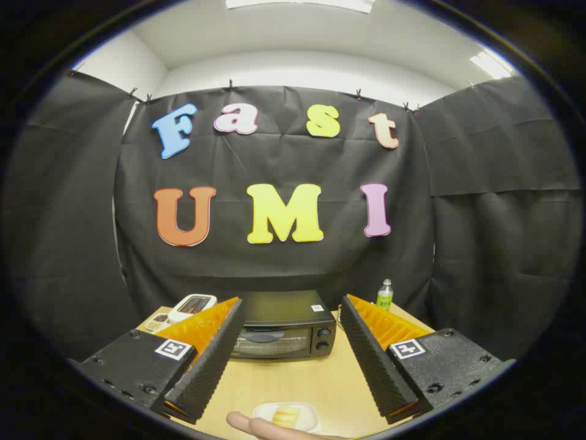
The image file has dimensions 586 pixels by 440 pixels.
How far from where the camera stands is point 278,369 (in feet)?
1.34

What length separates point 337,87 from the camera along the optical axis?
101.7 cm

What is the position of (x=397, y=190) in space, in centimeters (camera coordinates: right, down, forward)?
(56.1, -18.9, 96.8)

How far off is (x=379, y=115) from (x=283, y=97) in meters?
0.61

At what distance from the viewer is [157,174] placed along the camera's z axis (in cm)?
80.9

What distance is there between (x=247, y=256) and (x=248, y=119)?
801 millimetres

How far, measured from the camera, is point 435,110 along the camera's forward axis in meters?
0.84

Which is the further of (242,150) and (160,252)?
(242,150)

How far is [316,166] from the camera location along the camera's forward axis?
3.122 feet

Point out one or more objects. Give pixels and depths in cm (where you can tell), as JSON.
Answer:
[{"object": "white toaster", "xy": [191, 305], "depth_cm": 53.5}, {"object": "bottle", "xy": [384, 295], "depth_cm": 62.1}, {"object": "white plate", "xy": [307, 412]}, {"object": "wooden table", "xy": [289, 382]}, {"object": "black toaster oven", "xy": [284, 324], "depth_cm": 41.9}]

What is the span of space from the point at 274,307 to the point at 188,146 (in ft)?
3.05

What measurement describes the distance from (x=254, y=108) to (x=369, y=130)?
0.67m

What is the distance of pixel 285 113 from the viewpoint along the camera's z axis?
947 mm

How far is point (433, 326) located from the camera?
2.696 feet

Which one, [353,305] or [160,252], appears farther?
[160,252]

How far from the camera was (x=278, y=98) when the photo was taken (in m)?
0.95

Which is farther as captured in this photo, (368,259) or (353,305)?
(368,259)

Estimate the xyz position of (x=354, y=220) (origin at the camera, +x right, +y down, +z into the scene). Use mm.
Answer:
(293, 3, 915)
